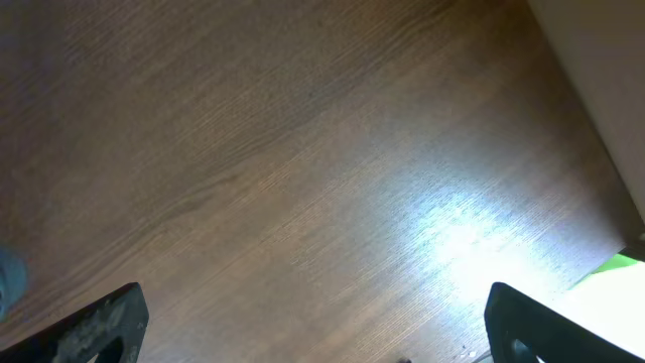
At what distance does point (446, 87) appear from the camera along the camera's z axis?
1.220 feet

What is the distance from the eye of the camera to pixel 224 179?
357 millimetres

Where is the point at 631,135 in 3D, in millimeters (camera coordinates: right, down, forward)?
(356, -51, 371)

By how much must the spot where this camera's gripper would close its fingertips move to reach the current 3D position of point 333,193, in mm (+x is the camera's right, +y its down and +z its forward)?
(16, -20, 279)

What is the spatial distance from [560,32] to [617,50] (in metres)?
0.059

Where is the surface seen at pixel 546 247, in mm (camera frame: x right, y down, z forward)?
(295, 87, 421)

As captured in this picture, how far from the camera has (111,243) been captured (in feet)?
1.157

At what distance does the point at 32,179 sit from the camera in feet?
1.093

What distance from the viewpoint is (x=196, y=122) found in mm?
344

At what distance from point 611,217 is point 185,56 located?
0.557 metres

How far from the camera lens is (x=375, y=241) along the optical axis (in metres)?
0.389

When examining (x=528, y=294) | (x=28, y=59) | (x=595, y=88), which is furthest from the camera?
(x=528, y=294)

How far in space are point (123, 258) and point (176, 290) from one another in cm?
6.8

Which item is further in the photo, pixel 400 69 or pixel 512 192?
pixel 512 192

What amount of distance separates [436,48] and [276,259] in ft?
0.983

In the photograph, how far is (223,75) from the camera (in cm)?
34.0

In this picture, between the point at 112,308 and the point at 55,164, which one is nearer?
the point at 112,308

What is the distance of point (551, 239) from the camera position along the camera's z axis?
1.378ft

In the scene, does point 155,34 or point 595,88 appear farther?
point 595,88

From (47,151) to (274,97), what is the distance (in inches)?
9.37

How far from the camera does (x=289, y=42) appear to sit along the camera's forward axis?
343mm

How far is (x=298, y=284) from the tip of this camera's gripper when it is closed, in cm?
30.6

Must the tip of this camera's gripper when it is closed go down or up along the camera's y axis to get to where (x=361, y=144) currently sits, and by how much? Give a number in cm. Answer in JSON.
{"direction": "up", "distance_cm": 7.5}

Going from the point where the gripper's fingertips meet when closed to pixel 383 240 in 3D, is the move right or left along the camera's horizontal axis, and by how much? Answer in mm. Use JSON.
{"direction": "right", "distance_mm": 76}

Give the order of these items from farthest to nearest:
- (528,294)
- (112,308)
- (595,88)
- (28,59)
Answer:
(528,294) > (595,88) > (28,59) > (112,308)

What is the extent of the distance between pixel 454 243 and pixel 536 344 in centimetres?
35.1

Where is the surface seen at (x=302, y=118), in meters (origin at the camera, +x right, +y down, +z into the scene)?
(-0.018, -0.067, 0.357)
